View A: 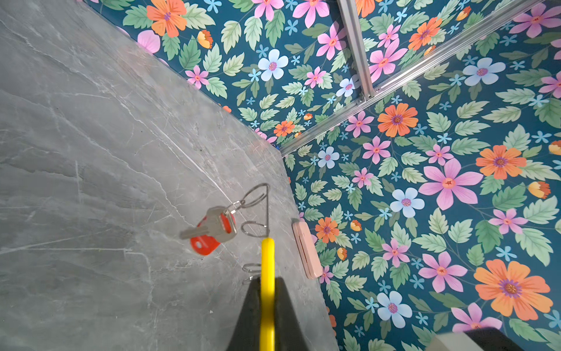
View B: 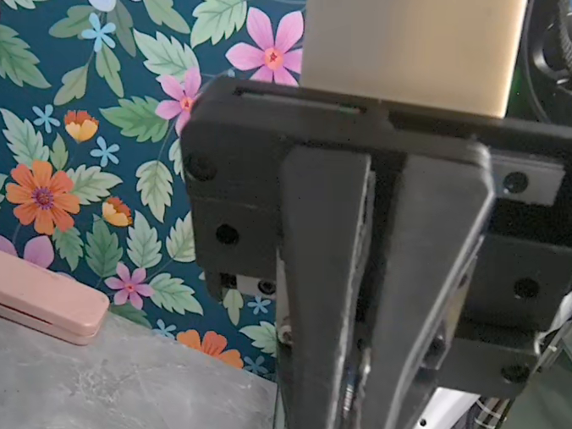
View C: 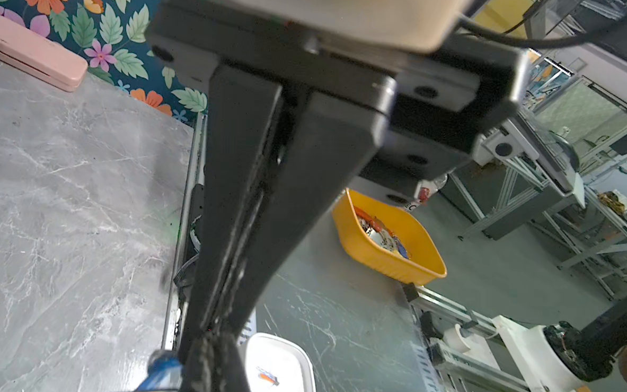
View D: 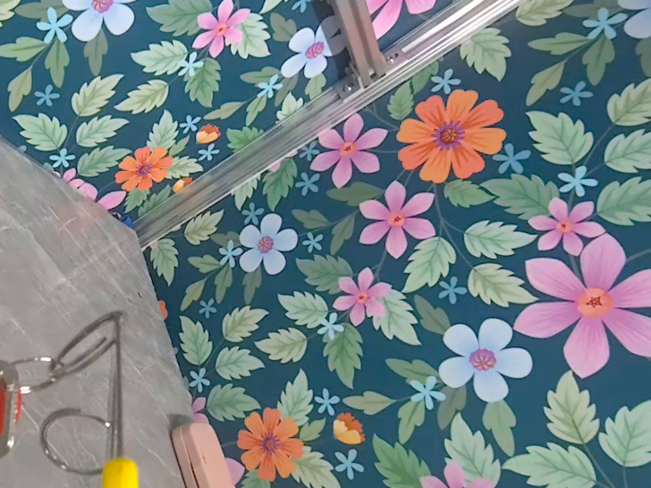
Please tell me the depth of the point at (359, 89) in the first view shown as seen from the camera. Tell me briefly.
Approximately 71.9 centimetres.

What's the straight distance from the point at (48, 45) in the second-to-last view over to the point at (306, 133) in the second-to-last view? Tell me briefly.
My estimate is 61.9 centimetres.

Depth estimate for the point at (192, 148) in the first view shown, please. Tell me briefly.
41.0 centimetres from the camera.

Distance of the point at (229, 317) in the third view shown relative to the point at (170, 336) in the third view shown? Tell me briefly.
36.4 centimetres

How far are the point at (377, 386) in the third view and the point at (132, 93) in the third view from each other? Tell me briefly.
They're about 65.6 centimetres apart.

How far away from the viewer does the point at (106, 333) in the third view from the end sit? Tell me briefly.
66.4 centimetres.

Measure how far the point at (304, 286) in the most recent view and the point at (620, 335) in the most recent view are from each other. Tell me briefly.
approx 33.2 centimetres

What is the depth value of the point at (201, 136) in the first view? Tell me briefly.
45.0 centimetres, roughly.

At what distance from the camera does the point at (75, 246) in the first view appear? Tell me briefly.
20.3 centimetres or so.

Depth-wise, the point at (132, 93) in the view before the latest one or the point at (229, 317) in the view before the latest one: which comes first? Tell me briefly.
Pretty sure it's the point at (229, 317) in the view before the latest one.

